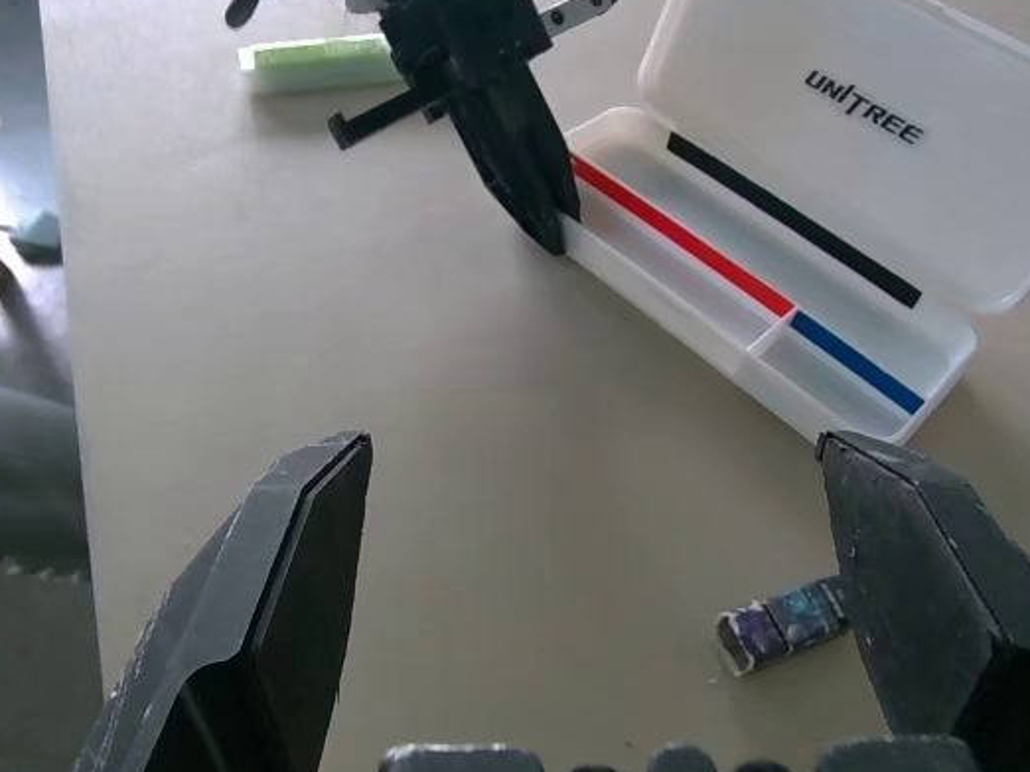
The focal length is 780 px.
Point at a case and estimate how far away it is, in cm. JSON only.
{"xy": [853, 170], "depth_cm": 32.4}
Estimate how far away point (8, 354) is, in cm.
119.8
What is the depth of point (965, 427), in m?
0.30
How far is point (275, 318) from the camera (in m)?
0.31
